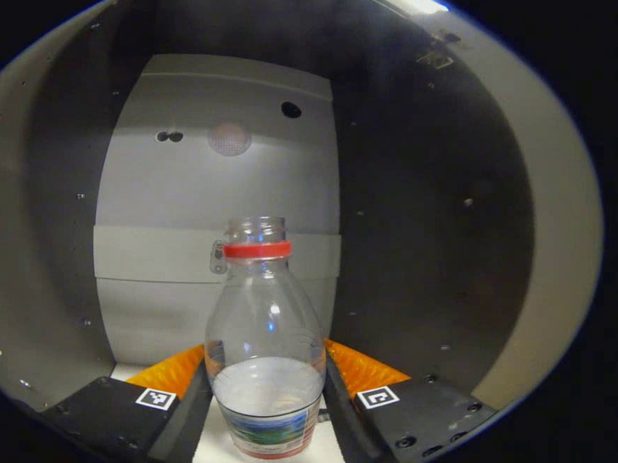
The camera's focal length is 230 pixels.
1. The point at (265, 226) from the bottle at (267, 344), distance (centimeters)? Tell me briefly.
Looks like 6.1 centimetres.
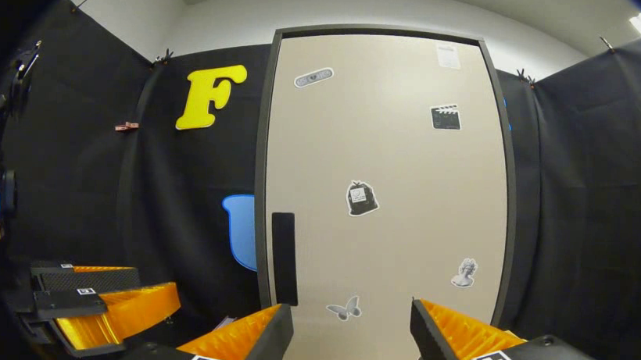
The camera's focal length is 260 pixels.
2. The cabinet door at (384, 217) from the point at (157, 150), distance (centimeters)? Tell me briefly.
Looks like 94.5 centimetres.
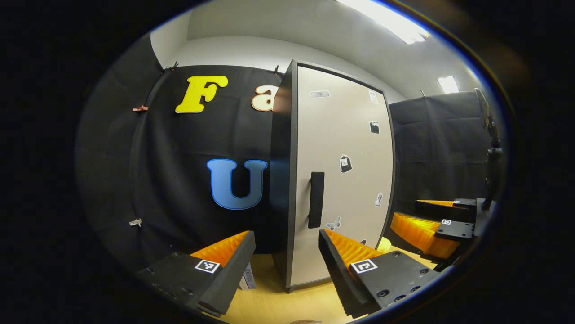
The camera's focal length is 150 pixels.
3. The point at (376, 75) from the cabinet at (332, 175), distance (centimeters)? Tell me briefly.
Looks like 219.5 centimetres.
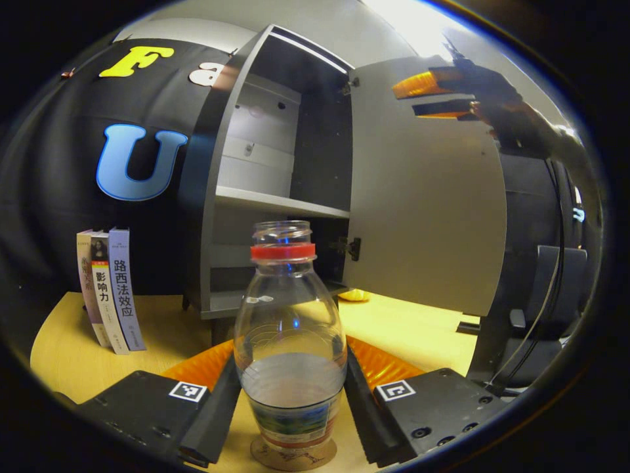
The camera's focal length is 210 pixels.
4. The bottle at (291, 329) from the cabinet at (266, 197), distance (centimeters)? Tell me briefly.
Looks like 28.4 centimetres.
